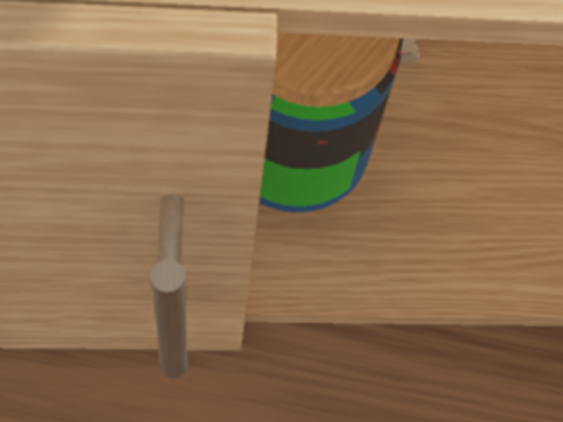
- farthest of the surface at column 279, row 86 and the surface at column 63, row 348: The surface at column 63, row 348.
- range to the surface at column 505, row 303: 0.643 metres.
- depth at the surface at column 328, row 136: 0.558 metres.
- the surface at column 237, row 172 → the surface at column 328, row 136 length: 0.145 metres.
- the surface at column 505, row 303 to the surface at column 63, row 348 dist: 0.216 metres.
